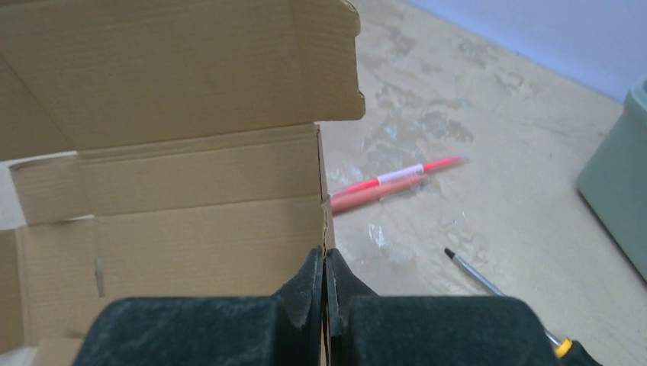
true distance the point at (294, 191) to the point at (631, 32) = 0.45 metres
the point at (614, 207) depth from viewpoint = 0.27 metres
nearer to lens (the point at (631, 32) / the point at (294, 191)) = the point at (294, 191)
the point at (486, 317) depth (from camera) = 0.03 metres
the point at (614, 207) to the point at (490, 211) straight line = 0.09 metres
